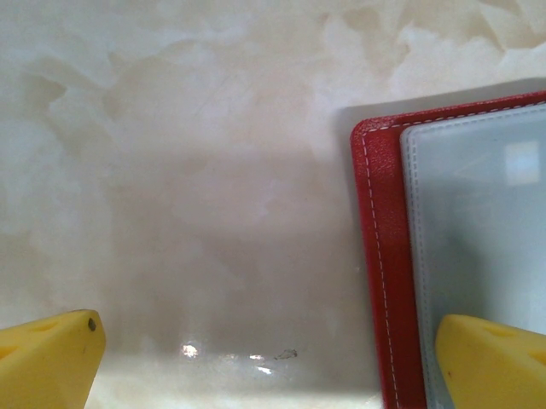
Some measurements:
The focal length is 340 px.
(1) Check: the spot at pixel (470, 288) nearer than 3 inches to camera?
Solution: No.
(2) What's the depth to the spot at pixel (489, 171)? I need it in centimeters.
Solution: 9.0
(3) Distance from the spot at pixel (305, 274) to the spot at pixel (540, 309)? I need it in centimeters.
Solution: 6.8
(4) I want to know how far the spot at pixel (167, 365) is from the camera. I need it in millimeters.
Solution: 106
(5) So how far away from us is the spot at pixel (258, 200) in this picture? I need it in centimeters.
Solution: 10.1
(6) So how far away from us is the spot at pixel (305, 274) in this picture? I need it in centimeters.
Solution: 10.2
